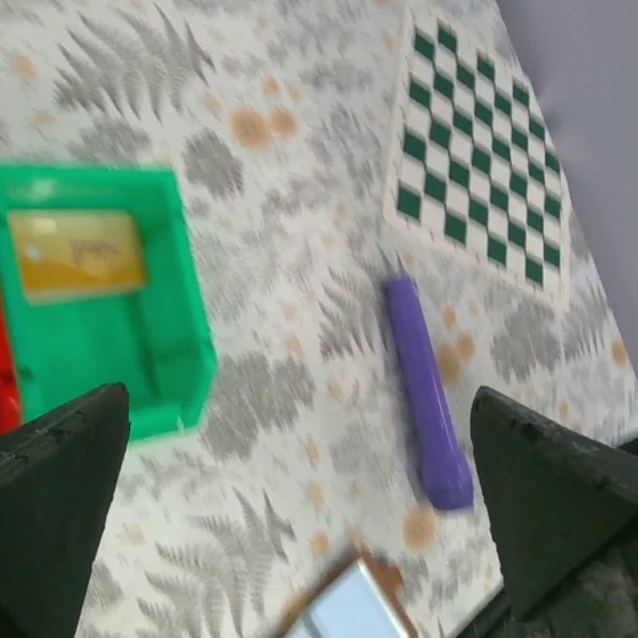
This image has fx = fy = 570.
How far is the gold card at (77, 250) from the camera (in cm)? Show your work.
True span ~ 6.0 cm
Opposite edges: (73, 210), (83, 295)
Span in the image = sqrt((83 - 73)**2 + (295 - 210)**2) = 86 px
Depth = focal length * true span / span in the image = 570 * 6.0 / 86 = 39.8 cm
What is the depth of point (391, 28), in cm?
67.4
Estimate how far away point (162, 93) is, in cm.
48.5
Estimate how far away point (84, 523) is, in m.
0.120
